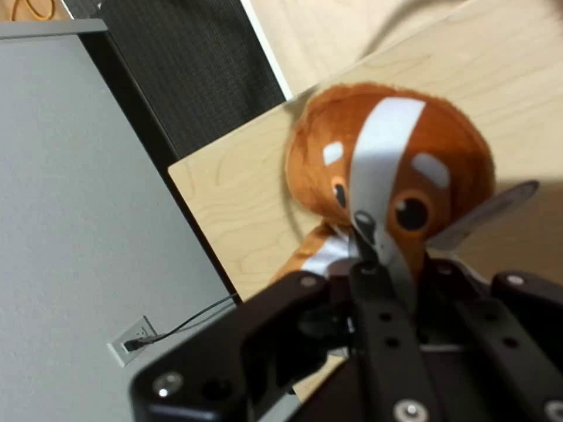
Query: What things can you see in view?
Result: I can see an orange and white plush toy, a light wooden surface, a grey wall with an outlet and a plugged-in cord, a dark floor, and my black gripper.
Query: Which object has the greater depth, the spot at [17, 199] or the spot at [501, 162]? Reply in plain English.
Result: Between the spot at [17, 199] and the spot at [501, 162], the more distant from the lens is the spot at [17, 199].
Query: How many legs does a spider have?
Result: Eight legs.
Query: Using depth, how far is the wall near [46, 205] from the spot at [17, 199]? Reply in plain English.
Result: Going straight from the wall near [46, 205] to the spot at [17, 199] covers 6.1 cm.
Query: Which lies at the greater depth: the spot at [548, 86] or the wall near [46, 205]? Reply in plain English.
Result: Between the spot at [548, 86] and the wall near [46, 205], the greater distance from the camera belongs to the wall near [46, 205].
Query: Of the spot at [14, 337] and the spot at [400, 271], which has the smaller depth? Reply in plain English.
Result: Comparing the spot at [14, 337] and the spot at [400, 271], the smaller distance from the camera belongs to the spot at [400, 271].
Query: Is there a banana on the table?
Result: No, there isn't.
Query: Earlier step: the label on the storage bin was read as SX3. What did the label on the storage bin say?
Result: The label on the storage bin said SX3.
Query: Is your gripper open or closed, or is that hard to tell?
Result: It's hard to tell from this view.
